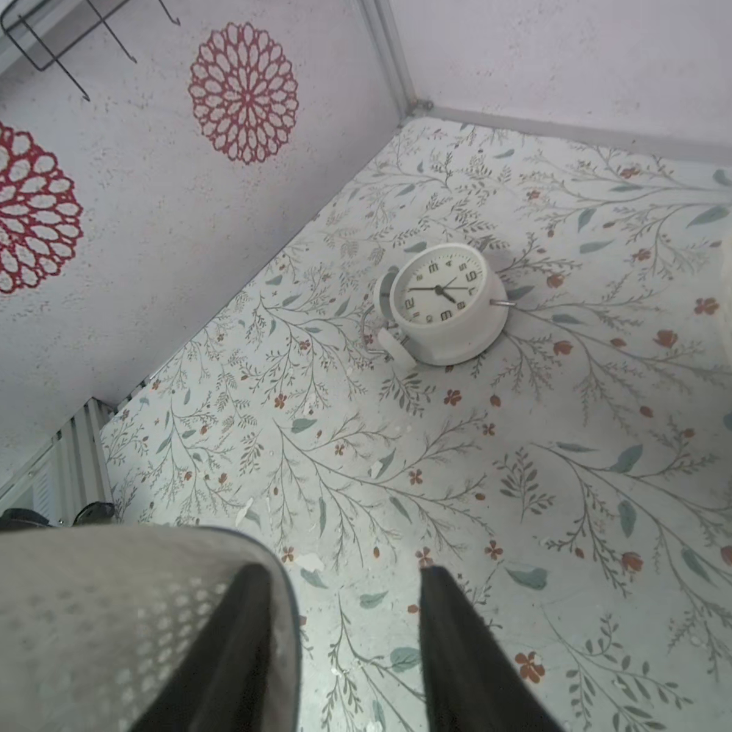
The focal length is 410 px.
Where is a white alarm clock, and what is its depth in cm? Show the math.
Position in the image: (443, 298)
Opposite edges: (378, 343), (498, 276)
Size in pixels = √((498 − 378)² + (343 − 276)²) = 137 px
Real size ≈ 12.8 cm
Distance from the camera = focal length × real size ÷ size in pixels = 410 × 12.8 ÷ 137 = 38.3 cm
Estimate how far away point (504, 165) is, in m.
0.532
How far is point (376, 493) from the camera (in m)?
0.382
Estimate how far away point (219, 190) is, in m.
0.660
